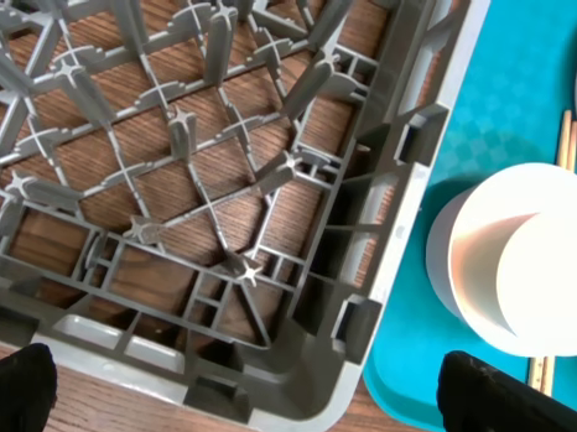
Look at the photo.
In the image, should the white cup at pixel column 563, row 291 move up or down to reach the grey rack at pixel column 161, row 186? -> Up
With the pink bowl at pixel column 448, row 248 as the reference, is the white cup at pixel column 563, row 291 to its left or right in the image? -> Right
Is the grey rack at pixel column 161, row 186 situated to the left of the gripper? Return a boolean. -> True
